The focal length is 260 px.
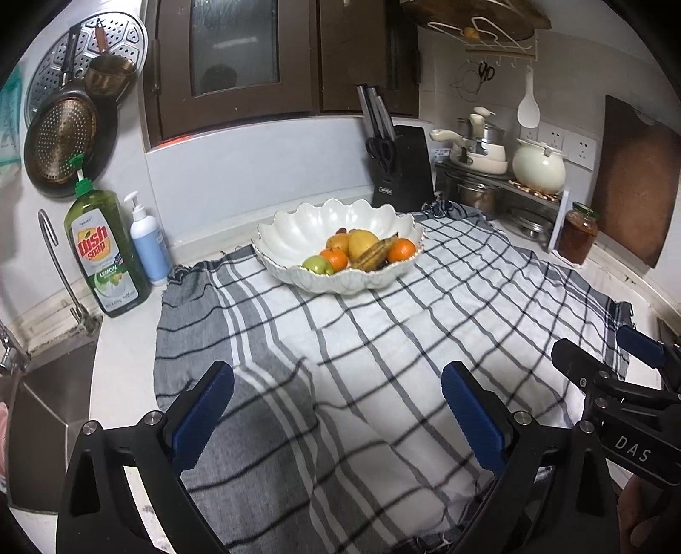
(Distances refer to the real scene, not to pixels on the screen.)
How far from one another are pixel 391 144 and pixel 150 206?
514 millimetres

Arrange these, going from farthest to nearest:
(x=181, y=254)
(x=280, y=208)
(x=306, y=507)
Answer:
(x=280, y=208)
(x=181, y=254)
(x=306, y=507)

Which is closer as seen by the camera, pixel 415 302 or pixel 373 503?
pixel 373 503

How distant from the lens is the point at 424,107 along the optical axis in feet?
2.15

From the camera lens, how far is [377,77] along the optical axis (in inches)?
21.93

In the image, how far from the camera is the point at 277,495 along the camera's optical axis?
0.17 m

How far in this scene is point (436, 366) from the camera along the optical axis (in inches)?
11.06

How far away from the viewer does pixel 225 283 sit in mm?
425

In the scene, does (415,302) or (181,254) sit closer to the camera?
(415,302)

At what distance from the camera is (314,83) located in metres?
0.49

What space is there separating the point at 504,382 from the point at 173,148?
643 millimetres

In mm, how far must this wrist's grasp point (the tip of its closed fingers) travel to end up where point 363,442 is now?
128

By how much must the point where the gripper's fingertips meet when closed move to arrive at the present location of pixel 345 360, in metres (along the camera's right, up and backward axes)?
(0.010, -0.047, -0.165)

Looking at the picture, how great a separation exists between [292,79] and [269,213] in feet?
1.03

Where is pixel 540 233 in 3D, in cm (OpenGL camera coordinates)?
(57.5, 15.8, -56.4)

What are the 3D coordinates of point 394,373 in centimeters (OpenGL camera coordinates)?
(6.4, -9.3, -27.8)

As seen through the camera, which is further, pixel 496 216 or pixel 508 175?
pixel 496 216

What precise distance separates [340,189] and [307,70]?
315mm

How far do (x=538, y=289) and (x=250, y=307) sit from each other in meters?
0.51

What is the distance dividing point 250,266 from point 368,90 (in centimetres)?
43.9

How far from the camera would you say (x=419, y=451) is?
7.98 inches

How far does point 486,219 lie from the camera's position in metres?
0.63

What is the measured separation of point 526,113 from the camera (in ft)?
1.42

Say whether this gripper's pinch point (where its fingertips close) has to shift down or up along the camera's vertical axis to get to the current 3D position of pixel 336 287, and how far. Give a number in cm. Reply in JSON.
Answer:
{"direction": "up", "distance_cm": 3.7}

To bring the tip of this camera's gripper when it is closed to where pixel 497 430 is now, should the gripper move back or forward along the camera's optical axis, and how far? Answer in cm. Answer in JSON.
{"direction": "back", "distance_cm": 7.1}

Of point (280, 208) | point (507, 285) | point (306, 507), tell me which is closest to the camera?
point (306, 507)

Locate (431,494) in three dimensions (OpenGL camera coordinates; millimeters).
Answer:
(82, -178, -166)
